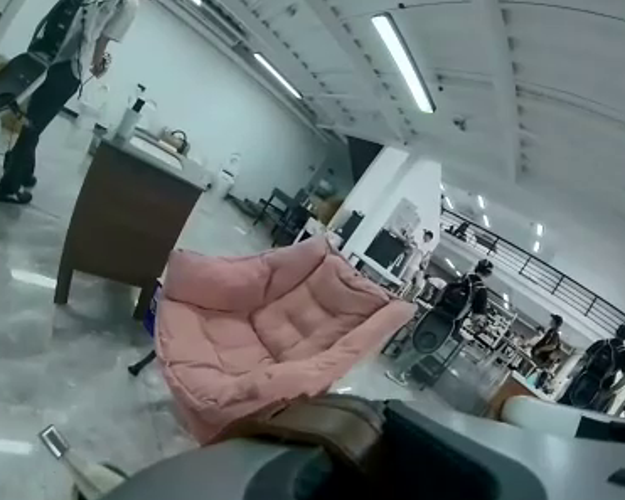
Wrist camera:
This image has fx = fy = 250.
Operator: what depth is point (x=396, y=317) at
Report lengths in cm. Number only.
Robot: 85.8
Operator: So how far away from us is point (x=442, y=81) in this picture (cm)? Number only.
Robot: 224.3
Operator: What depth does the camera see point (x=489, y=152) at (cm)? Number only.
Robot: 262.5
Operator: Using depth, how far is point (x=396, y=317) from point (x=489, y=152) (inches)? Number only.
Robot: 117.8
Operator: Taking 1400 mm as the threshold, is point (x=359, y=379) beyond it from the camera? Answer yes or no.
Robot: Yes
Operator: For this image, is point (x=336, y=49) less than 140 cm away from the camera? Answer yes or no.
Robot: No
